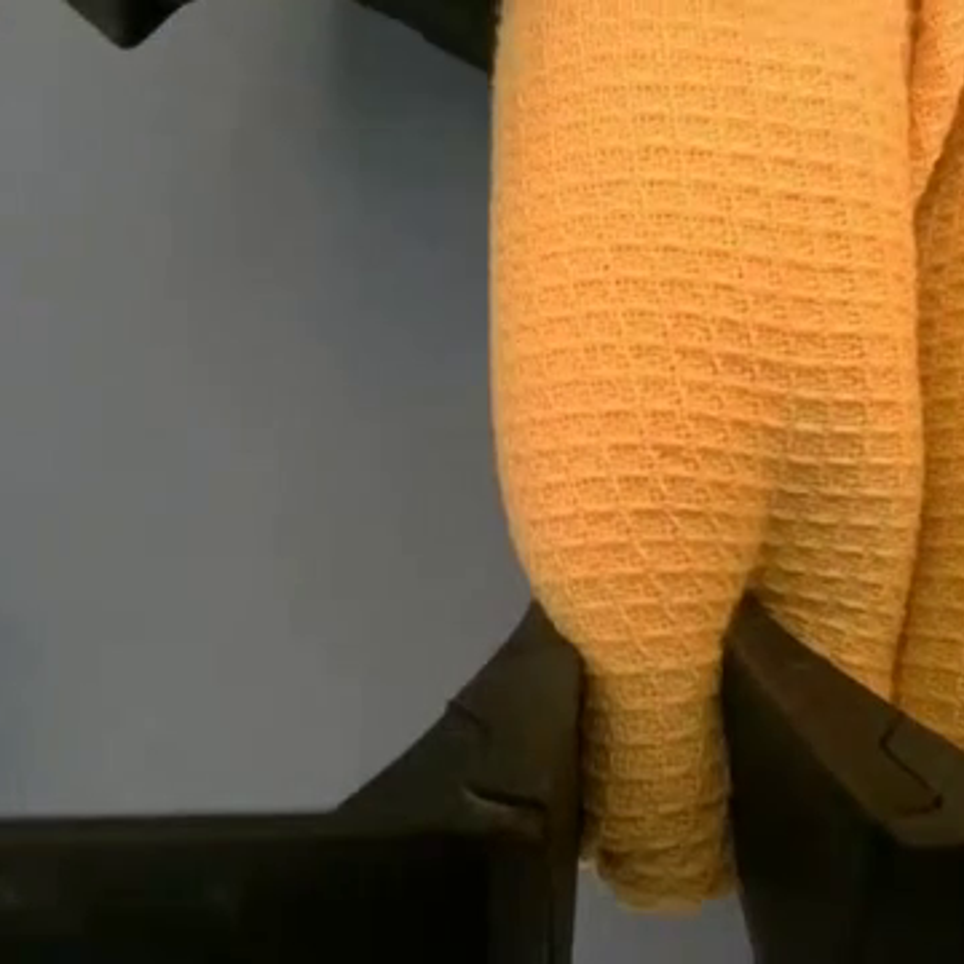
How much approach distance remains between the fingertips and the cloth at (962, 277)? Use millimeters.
7 mm
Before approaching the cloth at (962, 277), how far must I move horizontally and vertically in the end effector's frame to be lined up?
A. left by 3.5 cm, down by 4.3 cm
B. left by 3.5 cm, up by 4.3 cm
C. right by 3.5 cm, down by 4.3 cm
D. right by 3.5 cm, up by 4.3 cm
D.
